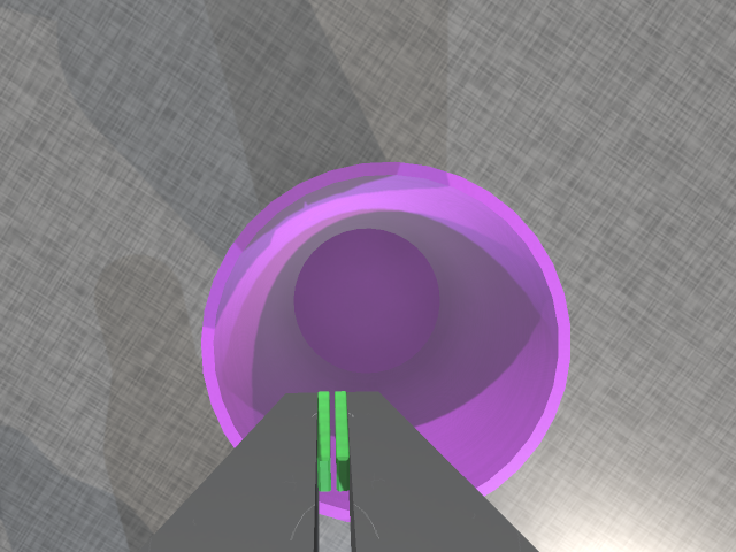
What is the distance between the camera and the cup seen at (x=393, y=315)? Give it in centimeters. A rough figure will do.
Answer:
22cm
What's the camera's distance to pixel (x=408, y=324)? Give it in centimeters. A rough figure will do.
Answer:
22cm
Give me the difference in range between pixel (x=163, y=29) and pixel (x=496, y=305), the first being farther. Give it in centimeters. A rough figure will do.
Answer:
4cm
